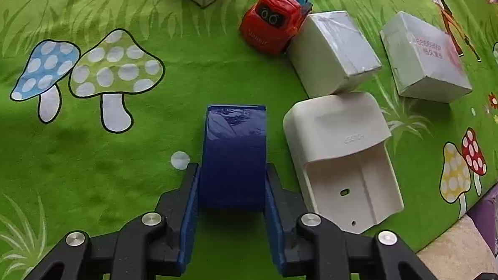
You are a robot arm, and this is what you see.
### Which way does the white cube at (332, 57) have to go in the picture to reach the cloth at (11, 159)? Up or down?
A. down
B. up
A

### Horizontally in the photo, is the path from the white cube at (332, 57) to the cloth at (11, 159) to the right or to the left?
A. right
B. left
B

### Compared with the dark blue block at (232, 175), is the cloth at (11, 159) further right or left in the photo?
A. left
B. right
A

